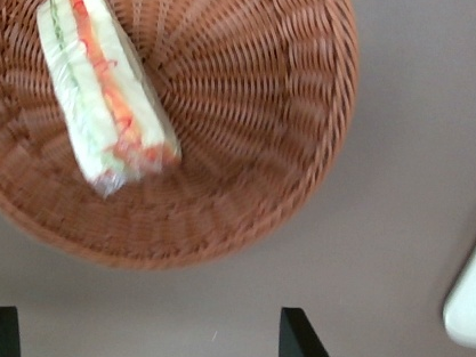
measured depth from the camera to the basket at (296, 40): 0.314 meters.
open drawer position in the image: No open drawer in this image.
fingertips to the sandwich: 0.145 meters.
